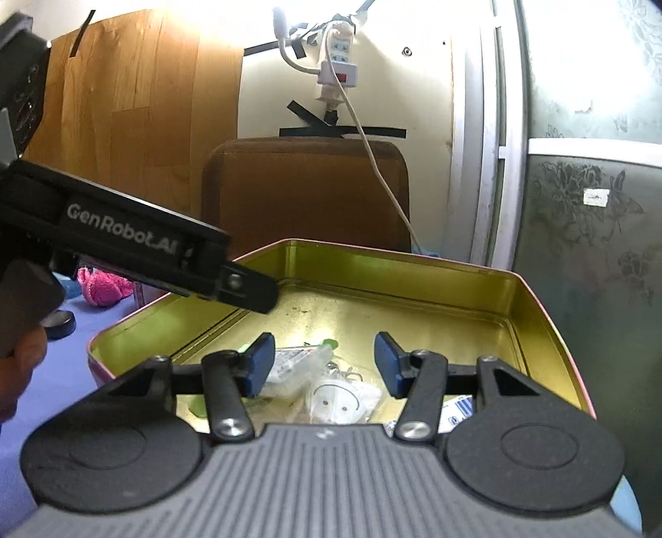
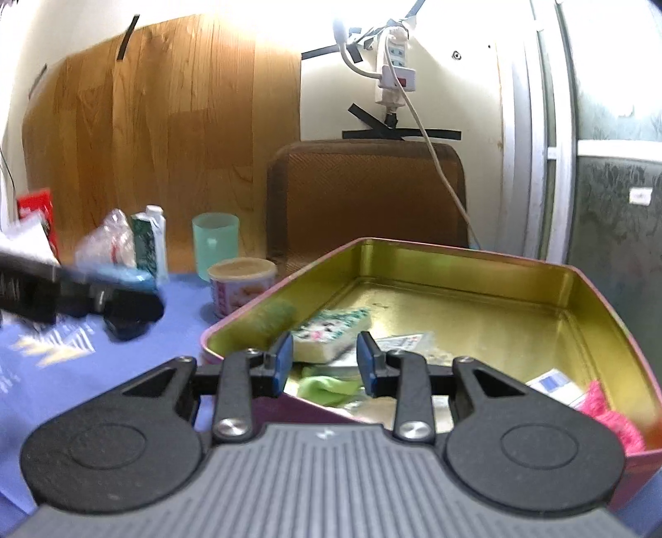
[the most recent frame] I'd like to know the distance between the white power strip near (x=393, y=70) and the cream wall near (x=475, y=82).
about 20.9 cm
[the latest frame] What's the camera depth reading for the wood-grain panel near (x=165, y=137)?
about 52.3 cm
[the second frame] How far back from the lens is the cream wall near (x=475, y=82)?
about 48.9 cm
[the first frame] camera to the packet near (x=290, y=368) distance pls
about 18.7 cm
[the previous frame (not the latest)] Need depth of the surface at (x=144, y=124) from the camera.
about 46.9 cm
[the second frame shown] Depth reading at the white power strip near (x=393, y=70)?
about 42.7 cm
